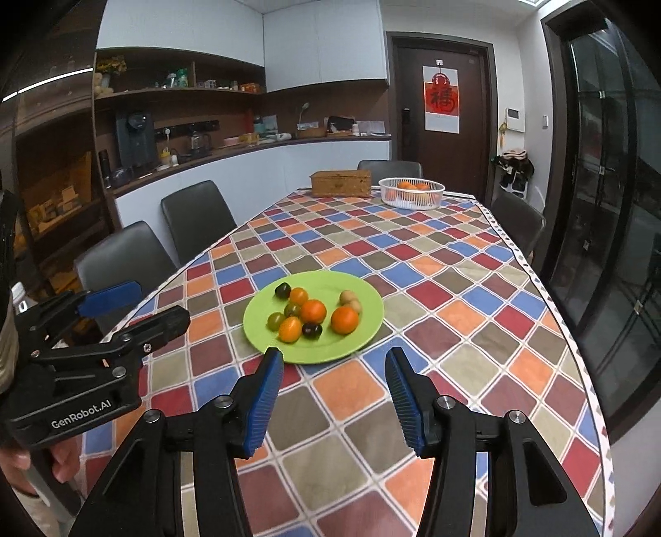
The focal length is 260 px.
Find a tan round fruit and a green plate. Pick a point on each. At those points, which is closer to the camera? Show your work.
Tan round fruit: pixel (347, 295), depth ≈ 39.6 cm
Green plate: pixel (324, 286), depth ≈ 45.2 cm
Comparison: 39.6 < 45.2
Answer: tan round fruit
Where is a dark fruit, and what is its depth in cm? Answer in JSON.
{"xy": [283, 289], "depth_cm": 41.8}
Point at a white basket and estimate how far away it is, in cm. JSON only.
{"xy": [418, 200], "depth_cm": 85.3}
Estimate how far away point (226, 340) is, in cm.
36.3
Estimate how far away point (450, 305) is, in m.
0.401
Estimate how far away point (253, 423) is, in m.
0.074
